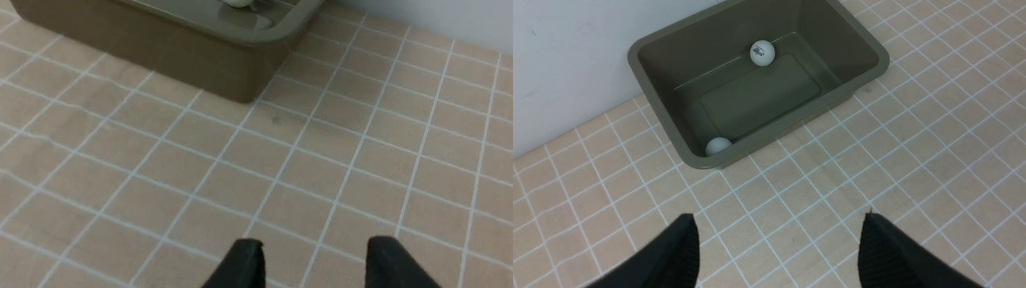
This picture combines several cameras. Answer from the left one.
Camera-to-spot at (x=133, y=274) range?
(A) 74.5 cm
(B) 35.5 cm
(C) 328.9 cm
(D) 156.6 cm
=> B
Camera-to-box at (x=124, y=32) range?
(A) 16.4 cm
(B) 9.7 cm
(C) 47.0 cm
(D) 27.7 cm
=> C
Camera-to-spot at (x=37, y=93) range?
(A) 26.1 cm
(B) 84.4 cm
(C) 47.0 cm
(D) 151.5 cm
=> C
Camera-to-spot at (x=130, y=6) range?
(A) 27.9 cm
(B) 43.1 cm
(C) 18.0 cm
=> B
